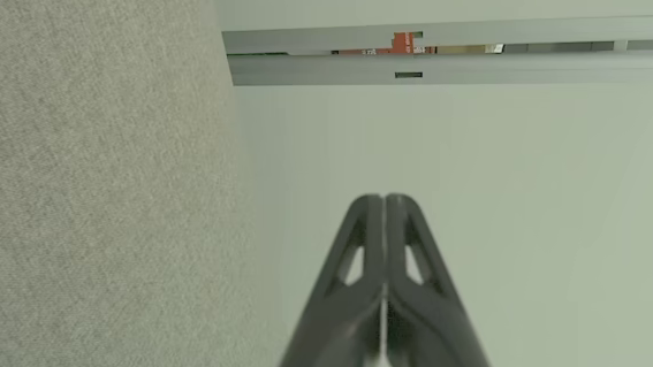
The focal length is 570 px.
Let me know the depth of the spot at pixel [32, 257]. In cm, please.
20.7 cm
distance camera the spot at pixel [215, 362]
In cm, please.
36.0 cm
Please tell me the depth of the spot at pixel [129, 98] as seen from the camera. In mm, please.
268 mm
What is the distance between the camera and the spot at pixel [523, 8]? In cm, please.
63.2 cm
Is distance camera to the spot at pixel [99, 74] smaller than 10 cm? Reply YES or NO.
NO
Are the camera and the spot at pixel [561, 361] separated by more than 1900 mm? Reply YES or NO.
NO
